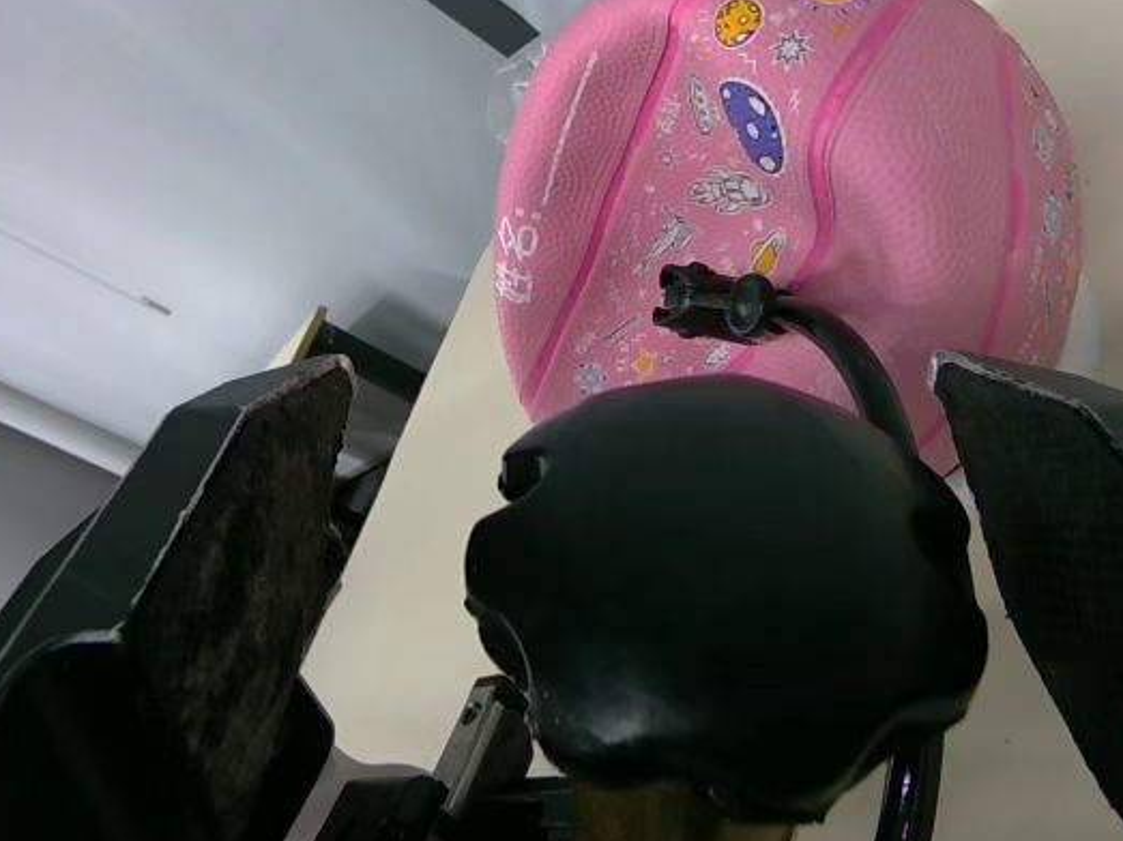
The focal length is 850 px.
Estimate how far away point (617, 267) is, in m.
0.259
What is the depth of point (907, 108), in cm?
17.6
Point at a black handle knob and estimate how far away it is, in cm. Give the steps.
Pixel: (724, 595)
Edges: (476, 531), (985, 656)
Apparent size = √((985 − 476)² + (656 − 531)²) = 524 px
Real size ≈ 4.3 cm
Depth = focal length × real size / apparent size = 850 × 4.3 / 524 = 7.0 cm
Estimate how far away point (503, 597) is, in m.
0.070
